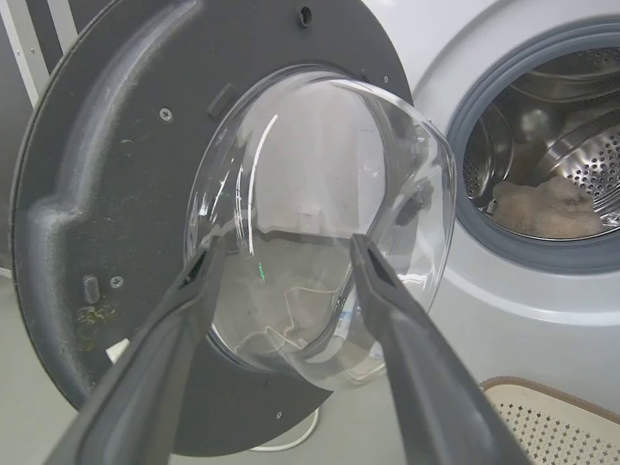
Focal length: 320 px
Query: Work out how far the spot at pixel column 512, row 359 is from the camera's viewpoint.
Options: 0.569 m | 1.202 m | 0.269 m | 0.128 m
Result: 0.569 m
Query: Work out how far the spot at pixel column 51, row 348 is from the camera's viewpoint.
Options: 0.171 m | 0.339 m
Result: 0.171 m
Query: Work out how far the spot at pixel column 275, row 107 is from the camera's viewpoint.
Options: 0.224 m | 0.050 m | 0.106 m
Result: 0.224 m
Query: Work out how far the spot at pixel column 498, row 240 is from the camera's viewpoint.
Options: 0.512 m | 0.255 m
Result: 0.512 m
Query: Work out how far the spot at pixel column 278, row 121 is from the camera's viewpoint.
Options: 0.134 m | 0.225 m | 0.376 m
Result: 0.225 m
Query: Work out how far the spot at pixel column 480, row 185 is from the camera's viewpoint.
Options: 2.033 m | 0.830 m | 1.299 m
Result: 0.830 m
